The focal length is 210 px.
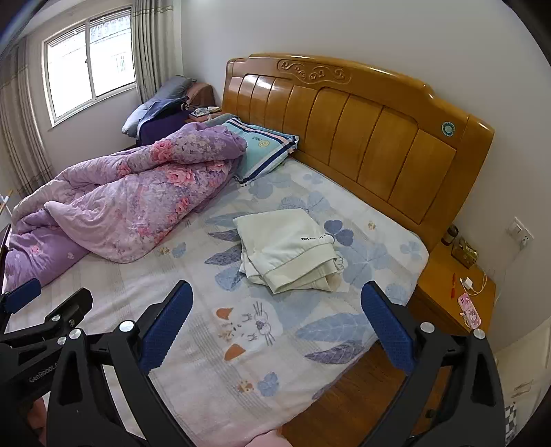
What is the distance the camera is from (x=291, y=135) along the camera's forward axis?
1.105 metres

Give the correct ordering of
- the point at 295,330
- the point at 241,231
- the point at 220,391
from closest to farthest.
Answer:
1. the point at 220,391
2. the point at 295,330
3. the point at 241,231

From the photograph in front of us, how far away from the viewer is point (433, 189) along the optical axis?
63.8 cm

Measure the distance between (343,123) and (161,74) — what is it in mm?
2612

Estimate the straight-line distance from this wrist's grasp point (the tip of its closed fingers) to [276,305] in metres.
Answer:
0.514

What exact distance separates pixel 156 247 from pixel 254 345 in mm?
522

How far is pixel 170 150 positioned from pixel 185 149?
0.067 m

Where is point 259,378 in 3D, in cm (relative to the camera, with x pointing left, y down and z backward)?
(4.1, 40.0, -44.6)

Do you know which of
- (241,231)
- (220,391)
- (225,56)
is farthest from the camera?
(225,56)

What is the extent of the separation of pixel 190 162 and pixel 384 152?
820 millimetres

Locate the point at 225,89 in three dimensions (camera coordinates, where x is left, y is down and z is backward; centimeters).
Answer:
(40.7, -110.4, -144.1)

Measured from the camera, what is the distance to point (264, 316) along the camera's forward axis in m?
0.573

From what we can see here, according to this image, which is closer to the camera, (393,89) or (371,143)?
(393,89)

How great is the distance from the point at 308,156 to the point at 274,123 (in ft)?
1.023

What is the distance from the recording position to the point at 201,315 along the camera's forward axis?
56.2 cm

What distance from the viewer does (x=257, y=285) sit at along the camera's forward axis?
25.37 inches

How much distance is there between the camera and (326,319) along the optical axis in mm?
570

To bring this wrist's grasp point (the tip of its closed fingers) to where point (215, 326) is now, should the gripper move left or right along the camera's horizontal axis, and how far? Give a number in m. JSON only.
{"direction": "left", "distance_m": 0.173}

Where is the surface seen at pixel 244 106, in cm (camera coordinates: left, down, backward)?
(21.4, -83.8, -132.3)

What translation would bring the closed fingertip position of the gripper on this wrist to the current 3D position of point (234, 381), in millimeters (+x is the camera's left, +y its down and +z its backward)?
(107, 370, -305)

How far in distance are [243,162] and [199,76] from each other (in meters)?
1.803

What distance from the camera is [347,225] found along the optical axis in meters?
0.824

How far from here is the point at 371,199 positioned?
2.916 feet

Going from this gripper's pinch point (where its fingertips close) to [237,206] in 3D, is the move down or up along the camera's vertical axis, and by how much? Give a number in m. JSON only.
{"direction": "up", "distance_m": 0.118}

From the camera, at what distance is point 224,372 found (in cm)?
44.9

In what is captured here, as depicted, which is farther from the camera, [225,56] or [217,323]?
[225,56]
